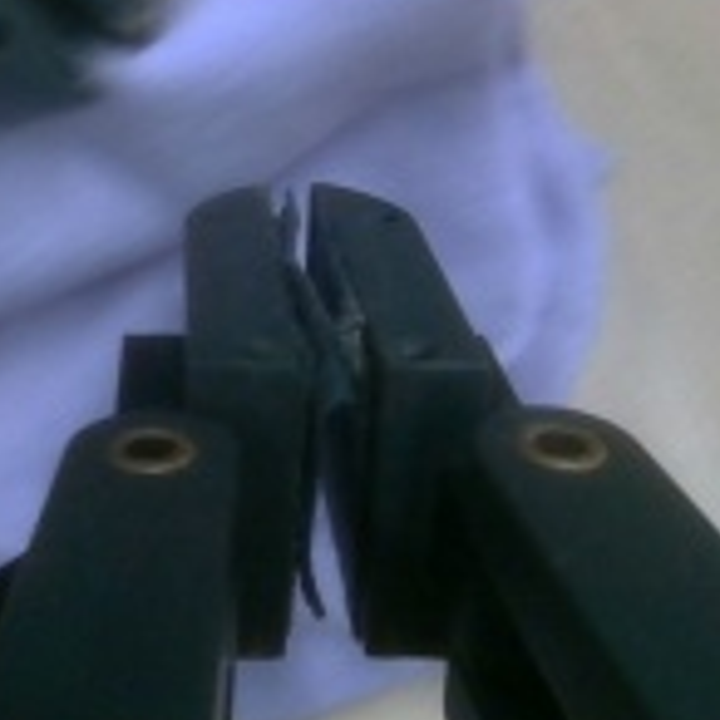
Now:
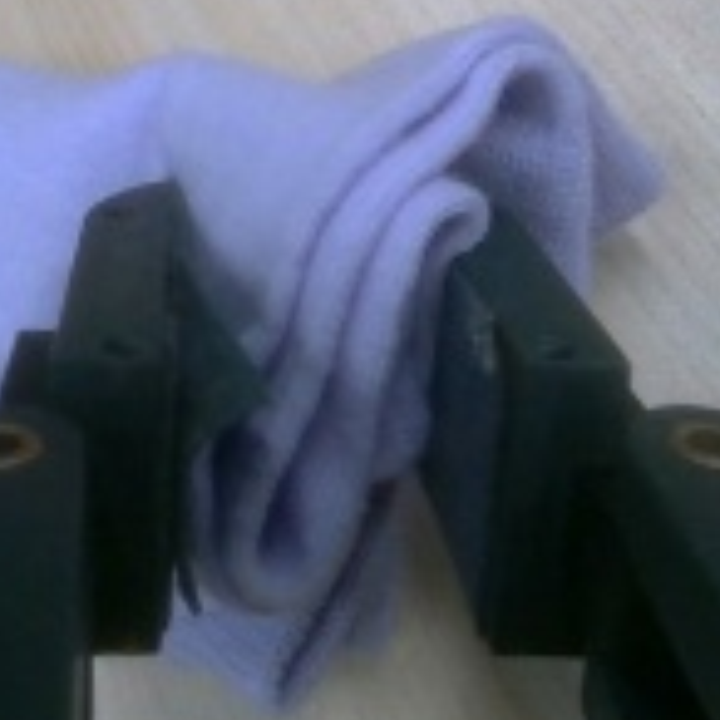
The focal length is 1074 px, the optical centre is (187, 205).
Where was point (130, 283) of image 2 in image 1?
on the gripper
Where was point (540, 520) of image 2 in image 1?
on the gripper
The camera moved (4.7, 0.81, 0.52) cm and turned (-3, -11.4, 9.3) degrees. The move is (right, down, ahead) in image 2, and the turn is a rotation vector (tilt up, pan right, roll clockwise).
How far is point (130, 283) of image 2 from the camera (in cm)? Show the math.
Match in image 1: it moves with the camera, so can't triangulate
Depth ≈ 7.7 cm
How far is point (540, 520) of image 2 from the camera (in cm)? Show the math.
Match in image 1: it moves with the camera, so can't triangulate
Depth ≈ 7.2 cm
